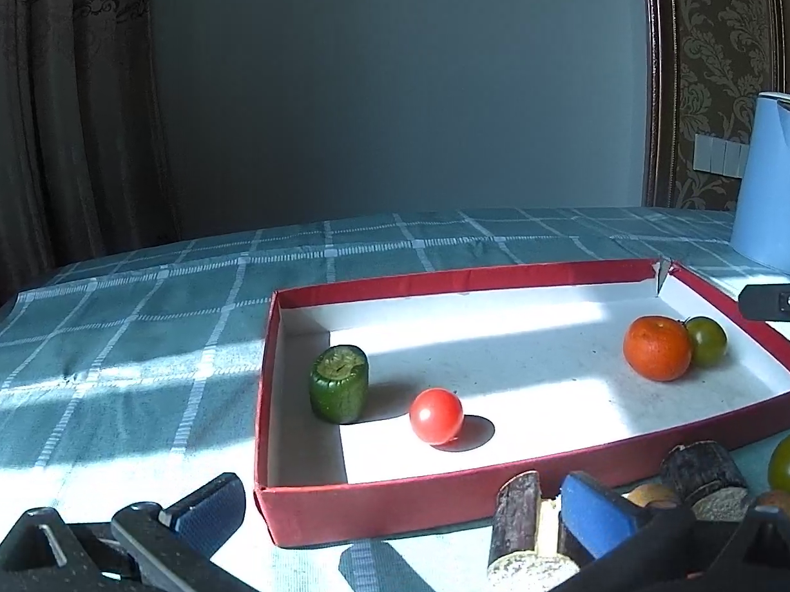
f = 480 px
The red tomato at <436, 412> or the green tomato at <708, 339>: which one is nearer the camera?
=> red tomato
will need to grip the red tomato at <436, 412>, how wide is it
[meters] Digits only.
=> 0.025
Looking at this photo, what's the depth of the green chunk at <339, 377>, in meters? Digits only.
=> 0.238
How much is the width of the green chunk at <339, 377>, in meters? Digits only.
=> 0.030
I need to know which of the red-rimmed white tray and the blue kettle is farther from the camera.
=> blue kettle
